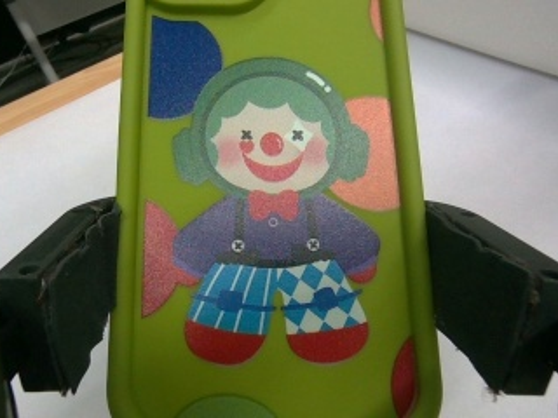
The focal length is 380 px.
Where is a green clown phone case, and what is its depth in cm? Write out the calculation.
Position in the image: (271, 317)
Edge pixels: (122, 209), (422, 209)
Apparent span = 422 − 122 = 300 px
Physical span ≈ 6.8 cm
Depth = focal length × physical span / apparent span = 380 × 6.8 / 300 = 8.6 cm
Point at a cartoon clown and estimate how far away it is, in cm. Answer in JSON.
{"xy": [271, 143], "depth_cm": 9.0}
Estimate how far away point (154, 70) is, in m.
0.093
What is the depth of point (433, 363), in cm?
8.2
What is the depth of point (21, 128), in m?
0.352
